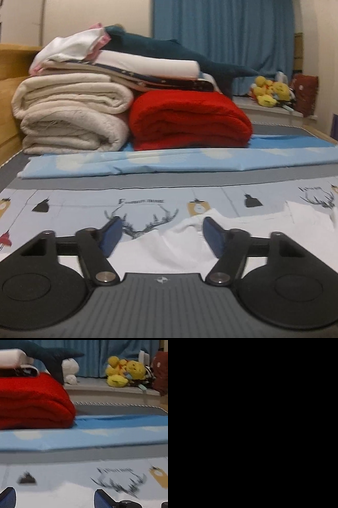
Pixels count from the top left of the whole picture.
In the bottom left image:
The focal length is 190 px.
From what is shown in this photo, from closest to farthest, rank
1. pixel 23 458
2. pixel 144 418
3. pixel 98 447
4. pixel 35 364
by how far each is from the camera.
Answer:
pixel 23 458, pixel 98 447, pixel 35 364, pixel 144 418

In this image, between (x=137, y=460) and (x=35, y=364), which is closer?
(x=137, y=460)

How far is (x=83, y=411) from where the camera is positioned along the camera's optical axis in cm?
125.5

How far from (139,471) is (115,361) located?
119.8cm

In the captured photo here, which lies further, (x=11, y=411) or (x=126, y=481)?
(x=11, y=411)

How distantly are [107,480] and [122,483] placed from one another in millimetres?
47

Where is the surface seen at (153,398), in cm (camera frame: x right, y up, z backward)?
(59.6, 22.8, -155.5)

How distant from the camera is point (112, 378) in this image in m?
1.452

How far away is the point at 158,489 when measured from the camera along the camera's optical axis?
545 millimetres

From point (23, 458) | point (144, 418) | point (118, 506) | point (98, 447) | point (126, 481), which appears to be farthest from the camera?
point (144, 418)

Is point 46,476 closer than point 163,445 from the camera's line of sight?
Yes

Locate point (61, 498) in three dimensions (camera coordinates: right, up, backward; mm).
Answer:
(-58, -199, -487)

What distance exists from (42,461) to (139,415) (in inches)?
30.71

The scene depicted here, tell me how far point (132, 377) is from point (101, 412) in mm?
518

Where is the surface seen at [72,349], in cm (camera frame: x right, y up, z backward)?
(-5.4, 40.4, -98.8)

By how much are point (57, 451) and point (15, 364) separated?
1.623 ft

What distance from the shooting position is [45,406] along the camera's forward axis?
88.0cm

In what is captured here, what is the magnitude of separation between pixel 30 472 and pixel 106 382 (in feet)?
4.398

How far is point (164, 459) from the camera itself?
732 millimetres

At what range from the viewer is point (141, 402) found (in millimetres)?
1549

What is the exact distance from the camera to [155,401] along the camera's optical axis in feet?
5.135

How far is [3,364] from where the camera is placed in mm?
876

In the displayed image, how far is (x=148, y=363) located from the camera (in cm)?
186.6
